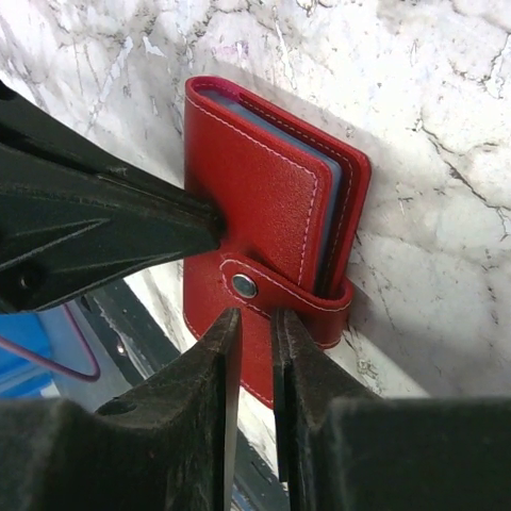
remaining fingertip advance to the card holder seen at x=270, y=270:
0.4 in
